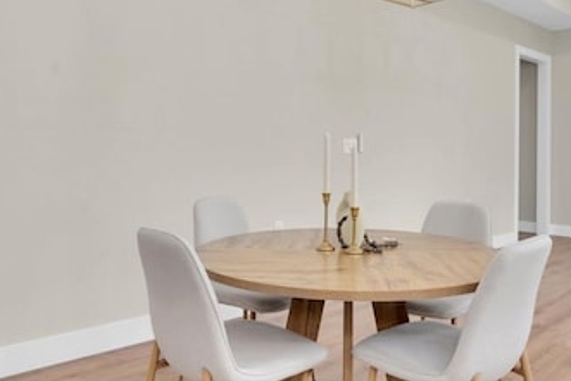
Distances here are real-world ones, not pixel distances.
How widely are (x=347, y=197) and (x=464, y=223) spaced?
0.85 metres

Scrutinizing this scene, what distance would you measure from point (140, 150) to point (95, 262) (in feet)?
2.09

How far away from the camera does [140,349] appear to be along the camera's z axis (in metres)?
3.06

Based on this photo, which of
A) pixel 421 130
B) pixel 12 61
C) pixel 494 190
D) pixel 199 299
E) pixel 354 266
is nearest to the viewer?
pixel 199 299

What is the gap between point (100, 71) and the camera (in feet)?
9.48

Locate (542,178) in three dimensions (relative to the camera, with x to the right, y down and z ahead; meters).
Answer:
(3.19, -0.16, 6.87)

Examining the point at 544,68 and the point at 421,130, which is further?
the point at 544,68

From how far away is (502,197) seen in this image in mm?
5996

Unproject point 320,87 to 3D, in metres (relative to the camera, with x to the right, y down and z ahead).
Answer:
(0.25, -0.75, 3.99)

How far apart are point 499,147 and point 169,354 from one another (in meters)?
5.08

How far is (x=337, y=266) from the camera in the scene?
186 cm

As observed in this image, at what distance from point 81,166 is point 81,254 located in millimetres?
452

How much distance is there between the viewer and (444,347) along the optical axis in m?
1.77

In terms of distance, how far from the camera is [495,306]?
59.0 inches

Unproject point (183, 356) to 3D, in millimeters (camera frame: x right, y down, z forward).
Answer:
(-286, 464, 1607)

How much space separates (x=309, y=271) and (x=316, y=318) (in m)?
0.42

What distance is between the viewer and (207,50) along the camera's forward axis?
3.32 metres

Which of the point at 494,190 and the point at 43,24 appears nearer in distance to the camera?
the point at 43,24

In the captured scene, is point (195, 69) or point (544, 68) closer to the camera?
point (195, 69)

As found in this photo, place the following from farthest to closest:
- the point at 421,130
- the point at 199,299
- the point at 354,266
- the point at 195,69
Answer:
the point at 421,130, the point at 195,69, the point at 354,266, the point at 199,299

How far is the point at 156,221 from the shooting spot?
10.4 feet

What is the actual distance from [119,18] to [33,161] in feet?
2.87

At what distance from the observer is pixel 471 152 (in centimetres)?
556
